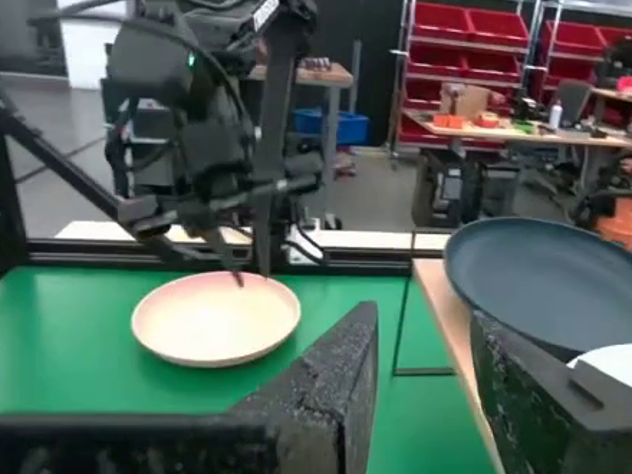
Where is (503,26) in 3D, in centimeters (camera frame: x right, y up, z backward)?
(149.5, 168.0, -354.3)

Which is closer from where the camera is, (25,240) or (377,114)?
(25,240)

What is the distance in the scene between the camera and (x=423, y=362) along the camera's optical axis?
20.74 inches

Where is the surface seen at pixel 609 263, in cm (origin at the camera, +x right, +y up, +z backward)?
(25.9, -2.4, -38.1)

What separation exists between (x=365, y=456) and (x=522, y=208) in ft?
11.922

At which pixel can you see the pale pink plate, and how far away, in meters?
(216, 319), 0.588 meters

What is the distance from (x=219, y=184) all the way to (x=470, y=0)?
386.8cm

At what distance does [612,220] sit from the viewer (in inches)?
106.98

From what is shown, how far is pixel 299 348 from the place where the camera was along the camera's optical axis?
0.548m

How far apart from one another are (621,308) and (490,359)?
34.1 centimetres

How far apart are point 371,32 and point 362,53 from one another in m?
0.184

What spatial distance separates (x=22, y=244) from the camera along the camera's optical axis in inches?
27.29

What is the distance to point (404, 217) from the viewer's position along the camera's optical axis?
316.7 cm

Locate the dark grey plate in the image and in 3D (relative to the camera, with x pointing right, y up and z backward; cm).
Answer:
(565,285), at (21.8, -4.2, -38.2)

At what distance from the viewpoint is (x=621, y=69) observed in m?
3.382

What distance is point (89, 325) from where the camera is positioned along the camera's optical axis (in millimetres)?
575

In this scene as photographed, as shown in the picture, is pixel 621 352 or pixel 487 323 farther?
pixel 621 352

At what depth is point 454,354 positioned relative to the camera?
1.038ft

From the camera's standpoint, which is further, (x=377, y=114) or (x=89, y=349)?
(x=377, y=114)
